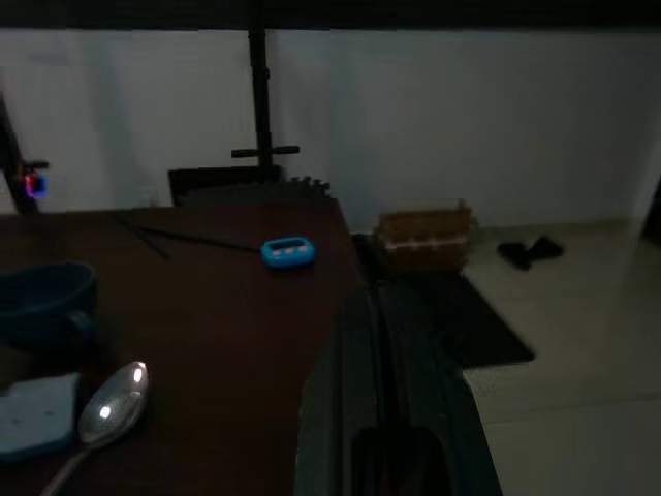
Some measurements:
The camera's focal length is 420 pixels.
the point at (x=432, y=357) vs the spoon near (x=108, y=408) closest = point at (x=432, y=357)
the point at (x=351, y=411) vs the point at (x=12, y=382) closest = point at (x=351, y=411)
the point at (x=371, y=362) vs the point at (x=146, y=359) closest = point at (x=371, y=362)
